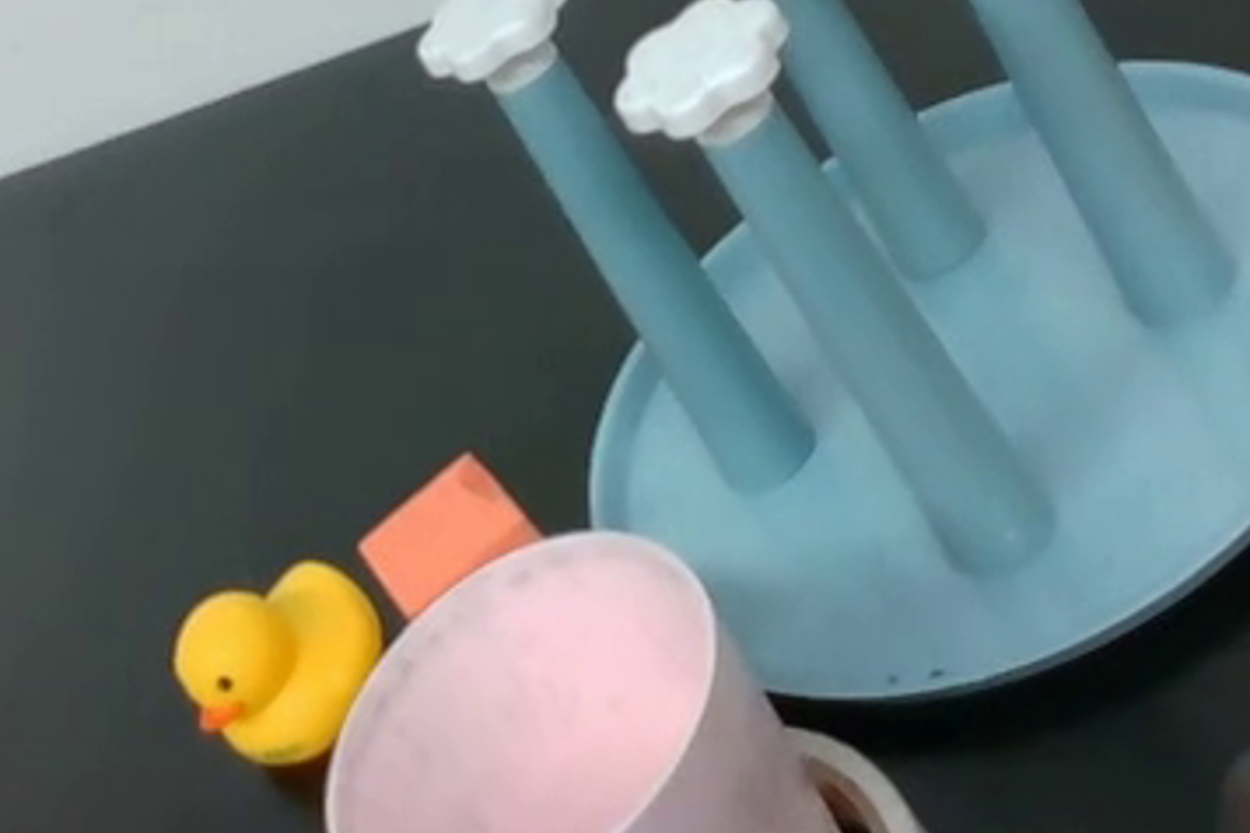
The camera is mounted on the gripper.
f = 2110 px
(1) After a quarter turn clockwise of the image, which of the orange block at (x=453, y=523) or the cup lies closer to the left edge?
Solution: The cup.
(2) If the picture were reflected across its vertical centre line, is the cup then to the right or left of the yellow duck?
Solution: Left.
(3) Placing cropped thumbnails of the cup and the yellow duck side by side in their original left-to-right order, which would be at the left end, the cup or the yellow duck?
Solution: The yellow duck.
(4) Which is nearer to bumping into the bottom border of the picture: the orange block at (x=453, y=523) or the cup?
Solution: The cup.
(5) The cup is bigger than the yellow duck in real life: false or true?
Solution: True.
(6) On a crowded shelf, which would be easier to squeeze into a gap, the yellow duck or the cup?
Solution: The yellow duck.
